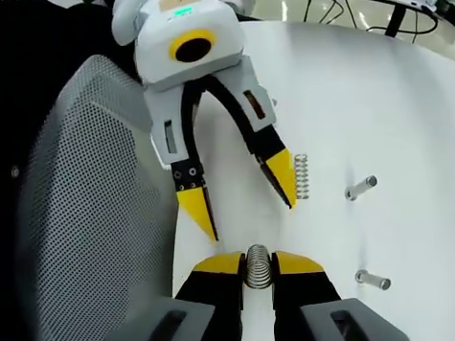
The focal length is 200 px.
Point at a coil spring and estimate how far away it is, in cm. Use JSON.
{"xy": [302, 172], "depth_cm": 23.7}
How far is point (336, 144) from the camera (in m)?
0.248
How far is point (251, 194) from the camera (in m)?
0.234
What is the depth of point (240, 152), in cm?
25.5
